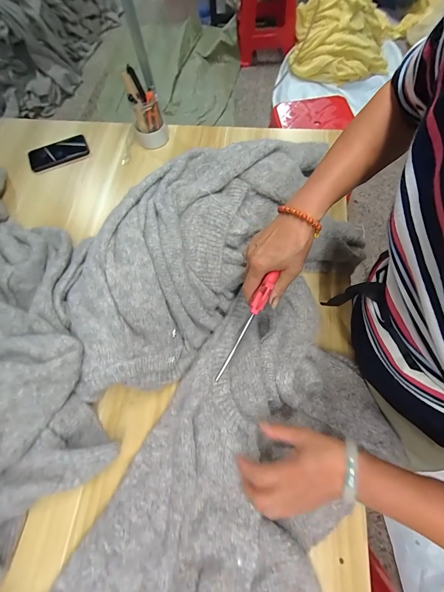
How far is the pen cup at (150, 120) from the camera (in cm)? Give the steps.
Opposite edges: (146, 93), (165, 144)
Real size parallel to the image plane ≈ 14.2 cm
Size in the image = √((165 − 146)² + (144 − 93)²) = 54 px
Focal length ≈ 280 px
Distance from the camera = focal length × real size / size in the image = 280 × 14.2 / 54 = 73.6 cm
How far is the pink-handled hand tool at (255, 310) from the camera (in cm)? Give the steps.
Opposite edges: (272, 271), (217, 382)
Real size parallel to the image plane ≈ 16.1 cm
Size in the image = √((272 − 217)² + (382 − 271)²) = 124 px
Distance from the camera = focal length × real size / size in the image = 280 × 16.1 / 124 = 36.4 cm
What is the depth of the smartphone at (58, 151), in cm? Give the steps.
Opposite edges: (29, 163), (87, 143)
Real size parallel to the image plane ≈ 16.8 cm
Size in the image = √((87 − 29)² + (163 − 143)²) = 61 px
Distance from the camera = focal length × real size / size in the image = 280 × 16.8 / 61 = 77.1 cm
